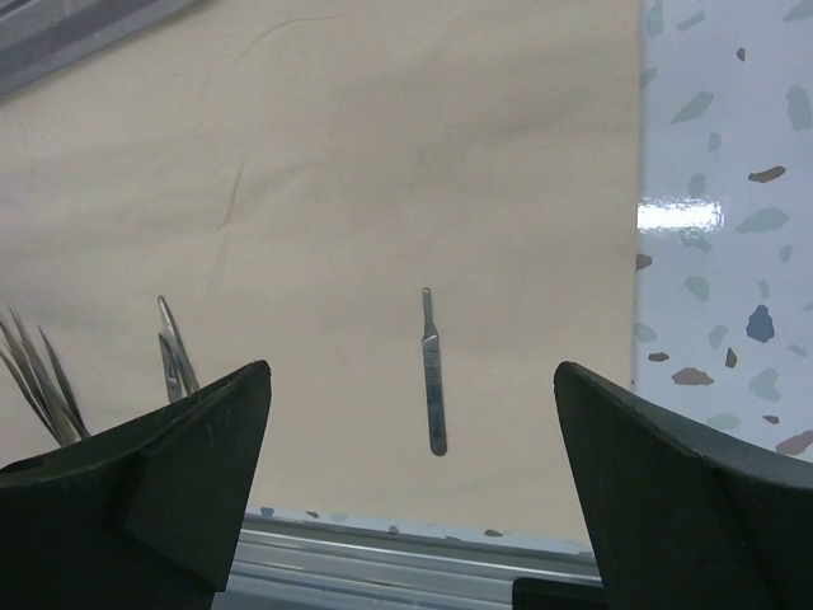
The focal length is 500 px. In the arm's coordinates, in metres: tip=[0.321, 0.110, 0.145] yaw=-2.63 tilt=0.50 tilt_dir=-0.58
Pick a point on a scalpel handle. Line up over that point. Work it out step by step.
Scalpel handle: at (436, 381)
Spot straight below the gripper: (475, 241)
Offset right in the picture ≈ -0.020 m
Offset up in the picture ≈ -0.094 m
Picture right, in the arm's axes = (cos(yaw), sin(yaw)) = (cos(-2.63), sin(-2.63)) = (-0.872, -0.490)
Picture up, in the arm's axes = (-sin(yaw), cos(yaw)) = (0.490, -0.872)
Move = offset right × picture right + offset up × picture up = -0.020 × (-0.872, -0.490) + (-0.094) × (0.490, -0.872) = (-0.029, 0.092) m
Goal = tip + move = (0.321, 0.110) + (-0.029, 0.092) = (0.292, 0.202) m
Length of the move = √((-0.029)² + 0.092²) = 0.096 m
Lined up already (within 0.02 m)? 0.096 ≥ 0.02, so no
